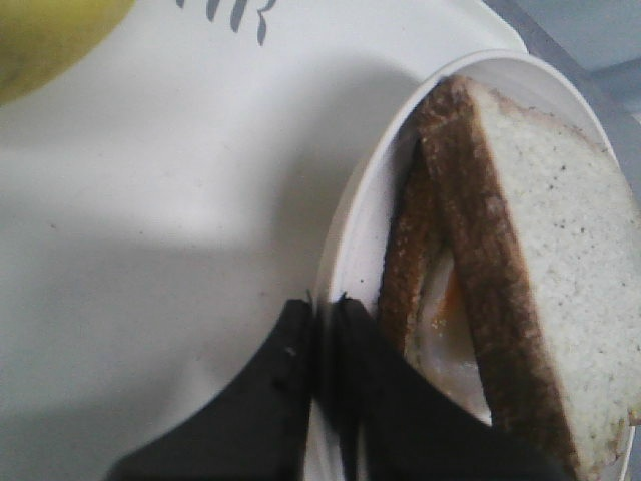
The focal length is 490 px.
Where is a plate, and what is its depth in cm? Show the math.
Pixel: (176, 170)
Edge pixels: (58, 77), (304, 296)
Span in the image = √((304 - 58)² + (296 - 77)²) = 329 px
Real span ≈ 10.9 cm
Depth = focal length · real span / span in the image = 490 · 10.9 / 329 = 16.2 cm
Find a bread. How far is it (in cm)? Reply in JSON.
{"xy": [533, 207], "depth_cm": 14.1}
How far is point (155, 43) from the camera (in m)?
0.16
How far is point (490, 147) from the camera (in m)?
0.14
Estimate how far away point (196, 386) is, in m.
0.15
